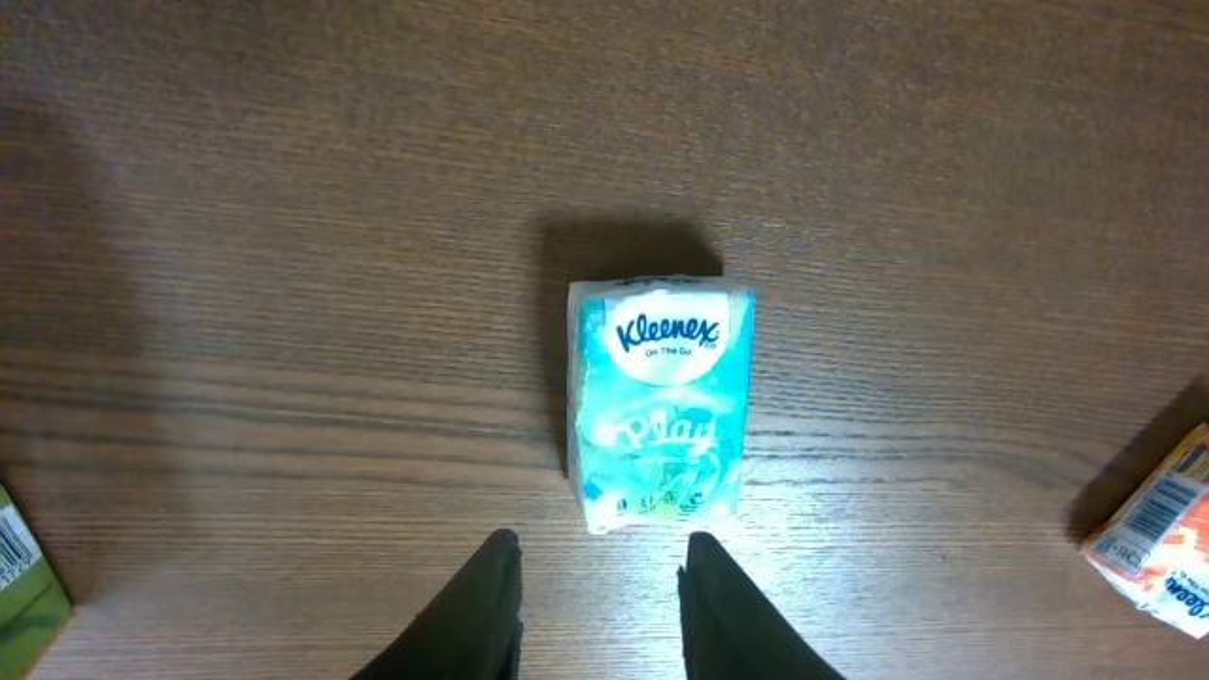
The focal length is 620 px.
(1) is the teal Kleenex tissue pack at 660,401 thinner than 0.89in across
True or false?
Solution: false
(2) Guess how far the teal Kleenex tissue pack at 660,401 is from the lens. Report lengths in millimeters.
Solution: 178mm
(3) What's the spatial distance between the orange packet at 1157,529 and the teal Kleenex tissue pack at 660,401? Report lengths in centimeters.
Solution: 22.5cm
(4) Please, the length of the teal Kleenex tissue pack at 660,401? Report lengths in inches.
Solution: 3.0in
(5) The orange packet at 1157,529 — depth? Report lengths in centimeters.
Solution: 24.4cm
